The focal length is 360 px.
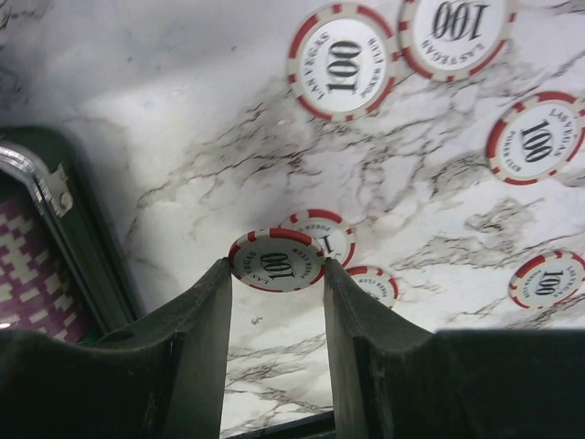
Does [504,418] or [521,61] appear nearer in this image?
[504,418]

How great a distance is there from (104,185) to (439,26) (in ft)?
0.47

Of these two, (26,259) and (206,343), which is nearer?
(206,343)

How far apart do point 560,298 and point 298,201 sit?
0.16m

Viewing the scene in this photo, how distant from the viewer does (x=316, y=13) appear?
0.12 meters

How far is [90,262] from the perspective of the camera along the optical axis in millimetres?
139

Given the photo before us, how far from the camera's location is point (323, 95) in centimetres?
13.6

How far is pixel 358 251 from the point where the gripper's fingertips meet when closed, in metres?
0.05

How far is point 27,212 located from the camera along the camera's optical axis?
12.2 centimetres

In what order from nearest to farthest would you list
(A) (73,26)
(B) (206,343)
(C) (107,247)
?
1. (B) (206,343)
2. (A) (73,26)
3. (C) (107,247)

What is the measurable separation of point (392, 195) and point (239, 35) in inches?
3.58

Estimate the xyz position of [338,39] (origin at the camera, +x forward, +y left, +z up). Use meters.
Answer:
(0.126, -0.015, 0.064)

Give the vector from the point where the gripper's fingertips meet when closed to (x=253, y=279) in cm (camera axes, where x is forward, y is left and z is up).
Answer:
(0.3, 1.1, -0.5)

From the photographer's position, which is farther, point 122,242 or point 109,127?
point 122,242

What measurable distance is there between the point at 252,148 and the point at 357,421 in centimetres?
10.8

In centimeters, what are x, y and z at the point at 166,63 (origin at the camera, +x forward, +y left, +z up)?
(12.8, 4.6, 5.7)

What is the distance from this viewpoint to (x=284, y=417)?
0.26 m

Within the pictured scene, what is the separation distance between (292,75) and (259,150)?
1.27 inches

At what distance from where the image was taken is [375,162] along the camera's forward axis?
153 mm

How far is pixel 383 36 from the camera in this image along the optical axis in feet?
0.41

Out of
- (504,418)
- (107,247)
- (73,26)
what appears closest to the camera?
(504,418)

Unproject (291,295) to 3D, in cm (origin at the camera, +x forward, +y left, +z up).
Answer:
(19.2, 0.2, -4.0)

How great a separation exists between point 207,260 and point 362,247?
7.7 centimetres

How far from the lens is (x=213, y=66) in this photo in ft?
0.42

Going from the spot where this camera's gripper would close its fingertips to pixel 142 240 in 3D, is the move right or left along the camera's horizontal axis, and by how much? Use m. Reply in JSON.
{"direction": "left", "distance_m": 0.066}

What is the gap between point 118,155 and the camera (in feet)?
0.48

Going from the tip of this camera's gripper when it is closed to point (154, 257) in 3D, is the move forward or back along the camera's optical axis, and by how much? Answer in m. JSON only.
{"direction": "forward", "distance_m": 0.025}
